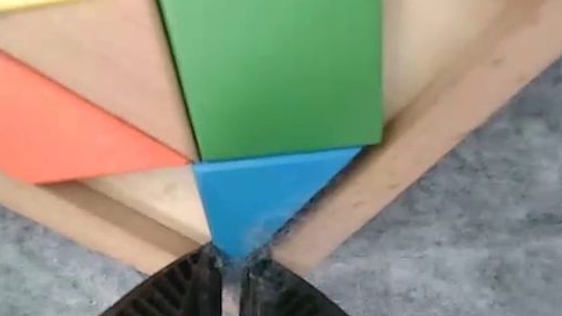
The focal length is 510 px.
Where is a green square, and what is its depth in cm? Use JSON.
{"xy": [276, 44], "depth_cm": 9.4}
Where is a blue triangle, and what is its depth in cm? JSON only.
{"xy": [251, 197], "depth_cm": 11.6}
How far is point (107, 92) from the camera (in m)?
0.104
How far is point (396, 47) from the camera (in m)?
0.098
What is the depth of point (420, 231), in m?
0.122
